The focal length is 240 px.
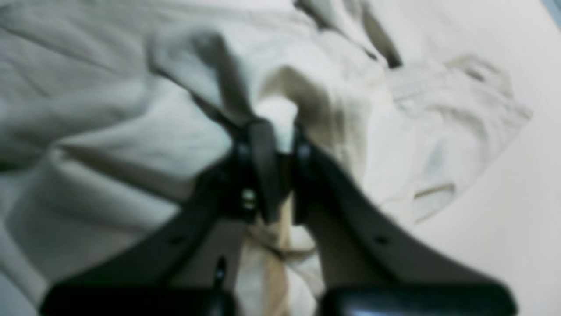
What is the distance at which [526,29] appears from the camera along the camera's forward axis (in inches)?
9.76

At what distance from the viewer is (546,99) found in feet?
0.789

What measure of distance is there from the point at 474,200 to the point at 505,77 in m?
0.129

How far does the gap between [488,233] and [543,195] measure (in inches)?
2.98

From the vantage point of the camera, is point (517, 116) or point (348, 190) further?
point (517, 116)

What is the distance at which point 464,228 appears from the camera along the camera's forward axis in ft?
0.681

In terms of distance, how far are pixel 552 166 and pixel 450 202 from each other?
0.419 ft

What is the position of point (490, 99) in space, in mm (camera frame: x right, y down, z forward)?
(197, -55, 224)

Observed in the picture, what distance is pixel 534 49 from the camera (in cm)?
24.6

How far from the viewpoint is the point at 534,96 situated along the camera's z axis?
9.36 inches

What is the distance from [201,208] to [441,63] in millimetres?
255

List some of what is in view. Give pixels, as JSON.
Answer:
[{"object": "t-shirt", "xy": [109, 109]}]

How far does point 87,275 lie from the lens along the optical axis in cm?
4.6

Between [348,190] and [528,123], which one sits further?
[528,123]

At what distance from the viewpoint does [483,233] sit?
21.0 cm

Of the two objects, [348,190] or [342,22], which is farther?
[342,22]

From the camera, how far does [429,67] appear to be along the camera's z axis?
0.219 m

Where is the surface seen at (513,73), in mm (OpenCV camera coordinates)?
(232, -85, 236)
